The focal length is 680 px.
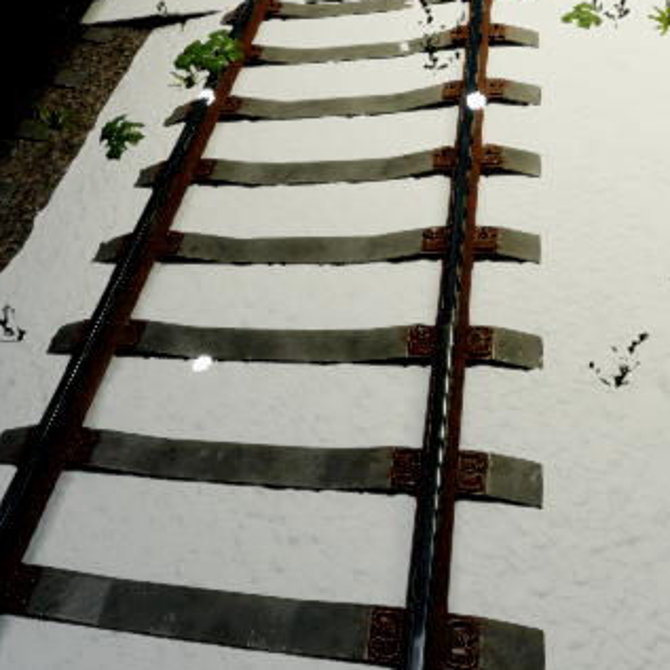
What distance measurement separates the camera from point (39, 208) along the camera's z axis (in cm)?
547

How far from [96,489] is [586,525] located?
2.49 meters

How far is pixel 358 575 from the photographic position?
3094 mm

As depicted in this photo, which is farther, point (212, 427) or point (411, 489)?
point (212, 427)

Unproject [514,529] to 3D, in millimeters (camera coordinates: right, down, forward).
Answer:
(818, 881, 3060)

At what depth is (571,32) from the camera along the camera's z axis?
5391 mm

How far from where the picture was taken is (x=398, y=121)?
5.05 meters

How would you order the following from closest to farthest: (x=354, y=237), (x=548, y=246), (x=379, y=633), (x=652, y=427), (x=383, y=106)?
(x=379, y=633) → (x=652, y=427) → (x=548, y=246) → (x=354, y=237) → (x=383, y=106)

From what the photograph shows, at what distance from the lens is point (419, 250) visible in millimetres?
4105

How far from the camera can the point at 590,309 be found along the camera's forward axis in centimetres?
378

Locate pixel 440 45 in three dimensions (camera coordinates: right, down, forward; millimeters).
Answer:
(865, -2357, 5449)

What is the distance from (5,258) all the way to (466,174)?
11.4ft

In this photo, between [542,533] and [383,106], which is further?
[383,106]

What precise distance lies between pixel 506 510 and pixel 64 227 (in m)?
3.88

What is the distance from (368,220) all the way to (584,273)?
1.41 m

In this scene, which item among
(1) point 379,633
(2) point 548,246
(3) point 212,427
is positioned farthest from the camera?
(2) point 548,246

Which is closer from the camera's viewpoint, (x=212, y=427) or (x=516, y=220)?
(x=212, y=427)

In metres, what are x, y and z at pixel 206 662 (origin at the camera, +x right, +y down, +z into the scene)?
(-0.56, 1.44, 3.02)

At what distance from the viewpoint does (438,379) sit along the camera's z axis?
10.9 ft

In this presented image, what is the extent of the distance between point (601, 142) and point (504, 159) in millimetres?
733

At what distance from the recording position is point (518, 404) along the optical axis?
3.44 metres

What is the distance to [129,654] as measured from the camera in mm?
3104

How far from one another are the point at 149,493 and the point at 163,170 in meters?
2.36
